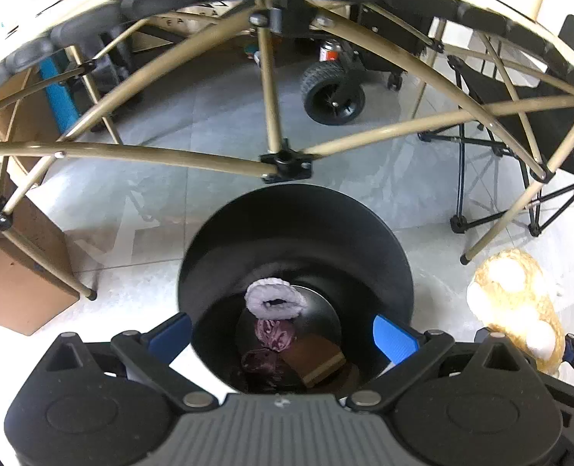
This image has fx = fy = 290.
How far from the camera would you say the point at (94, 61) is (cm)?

44.0 cm

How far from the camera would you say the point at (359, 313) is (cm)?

39.9 cm

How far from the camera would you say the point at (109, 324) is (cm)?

48.0 cm

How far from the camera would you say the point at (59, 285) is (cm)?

43.6 cm

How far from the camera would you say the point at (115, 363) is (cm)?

7.5 cm

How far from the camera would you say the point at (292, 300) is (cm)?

45.6 cm

